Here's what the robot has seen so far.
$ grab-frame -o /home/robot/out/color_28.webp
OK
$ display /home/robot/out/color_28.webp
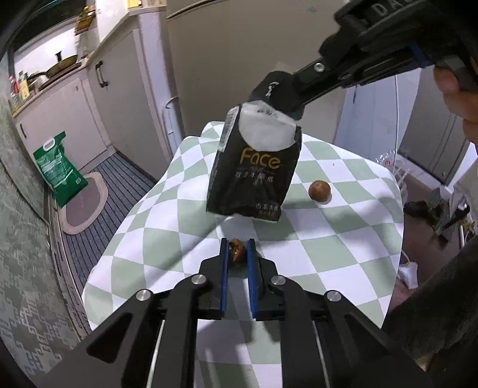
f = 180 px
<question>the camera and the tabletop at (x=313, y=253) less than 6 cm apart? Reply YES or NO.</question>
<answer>NO</answer>
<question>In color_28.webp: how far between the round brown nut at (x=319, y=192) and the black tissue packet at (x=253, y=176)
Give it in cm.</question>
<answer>7.2</answer>
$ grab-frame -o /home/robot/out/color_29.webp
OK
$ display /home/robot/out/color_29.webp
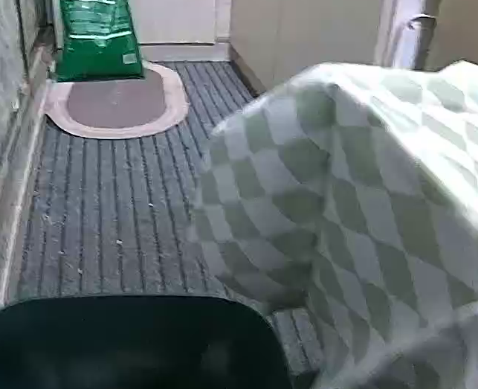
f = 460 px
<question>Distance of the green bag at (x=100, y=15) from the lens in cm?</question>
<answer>125.5</answer>
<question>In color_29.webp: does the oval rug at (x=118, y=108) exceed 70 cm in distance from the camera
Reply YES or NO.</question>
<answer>YES</answer>
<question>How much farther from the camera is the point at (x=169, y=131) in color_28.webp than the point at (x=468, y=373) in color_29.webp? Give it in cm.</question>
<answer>36.7</answer>
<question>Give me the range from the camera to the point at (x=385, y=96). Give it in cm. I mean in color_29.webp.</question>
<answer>24.3</answer>
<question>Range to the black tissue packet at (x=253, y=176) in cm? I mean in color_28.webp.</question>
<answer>10.6</answer>
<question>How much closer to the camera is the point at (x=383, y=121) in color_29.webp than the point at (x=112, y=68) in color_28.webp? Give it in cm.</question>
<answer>22.2</answer>
